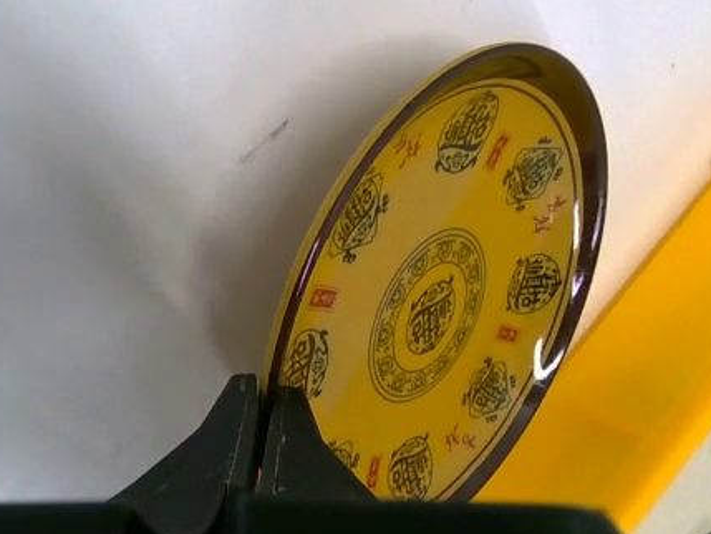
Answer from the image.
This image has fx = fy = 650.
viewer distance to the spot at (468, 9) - 7.4 inches
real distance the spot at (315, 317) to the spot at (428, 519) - 4.9 inches
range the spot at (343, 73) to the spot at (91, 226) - 2.9 inches
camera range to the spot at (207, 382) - 6.7 inches
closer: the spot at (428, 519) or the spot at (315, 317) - The spot at (428, 519)
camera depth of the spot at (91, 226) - 5.5 inches
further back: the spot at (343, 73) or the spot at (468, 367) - The spot at (468, 367)
